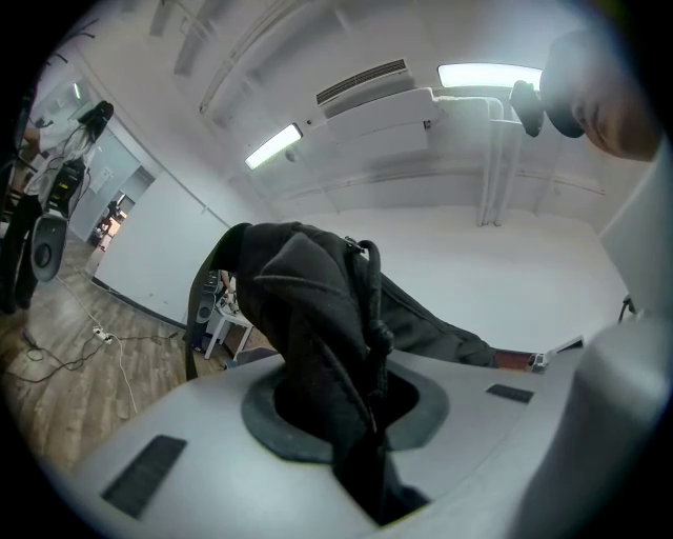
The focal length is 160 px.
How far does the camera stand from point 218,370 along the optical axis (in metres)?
1.659

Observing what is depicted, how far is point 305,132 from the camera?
1.704m

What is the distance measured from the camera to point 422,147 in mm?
1048

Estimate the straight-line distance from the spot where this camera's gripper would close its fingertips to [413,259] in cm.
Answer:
168.7

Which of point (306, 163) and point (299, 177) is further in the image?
point (299, 177)

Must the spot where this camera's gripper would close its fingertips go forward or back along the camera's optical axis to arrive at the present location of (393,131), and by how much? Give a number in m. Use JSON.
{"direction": "forward", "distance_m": 0.915}

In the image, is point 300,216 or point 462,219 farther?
point 300,216

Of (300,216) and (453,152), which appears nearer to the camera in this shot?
(453,152)

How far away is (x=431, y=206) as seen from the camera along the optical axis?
1789mm

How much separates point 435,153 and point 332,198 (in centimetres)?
157.7

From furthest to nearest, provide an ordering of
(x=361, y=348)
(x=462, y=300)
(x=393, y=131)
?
(x=462, y=300), (x=393, y=131), (x=361, y=348)

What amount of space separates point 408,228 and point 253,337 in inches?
108.20

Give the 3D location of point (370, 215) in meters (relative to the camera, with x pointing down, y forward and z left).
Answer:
(-0.754, 2.204, -0.480)

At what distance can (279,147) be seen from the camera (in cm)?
158.7

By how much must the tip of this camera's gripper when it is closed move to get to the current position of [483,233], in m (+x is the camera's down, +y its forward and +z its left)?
(-0.418, 1.209, -1.545)

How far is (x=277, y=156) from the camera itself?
2.090 metres

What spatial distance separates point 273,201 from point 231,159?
1.184 meters

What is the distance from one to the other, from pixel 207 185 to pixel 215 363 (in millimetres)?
2858

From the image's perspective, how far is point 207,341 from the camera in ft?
7.257

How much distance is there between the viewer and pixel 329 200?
7.922ft

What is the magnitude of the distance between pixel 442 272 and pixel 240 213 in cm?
335.7

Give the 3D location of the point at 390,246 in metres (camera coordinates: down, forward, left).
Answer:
(-0.240, 1.797, -0.623)

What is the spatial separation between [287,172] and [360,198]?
1.280 metres

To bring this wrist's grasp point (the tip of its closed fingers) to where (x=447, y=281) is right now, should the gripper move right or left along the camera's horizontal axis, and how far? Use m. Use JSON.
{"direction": "right", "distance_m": 1.024}

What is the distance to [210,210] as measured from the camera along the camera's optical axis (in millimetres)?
2230

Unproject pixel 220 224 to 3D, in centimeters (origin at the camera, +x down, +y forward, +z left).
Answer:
(-76.6, 242.2, 210.6)

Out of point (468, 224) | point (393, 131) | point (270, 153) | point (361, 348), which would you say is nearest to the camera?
point (361, 348)
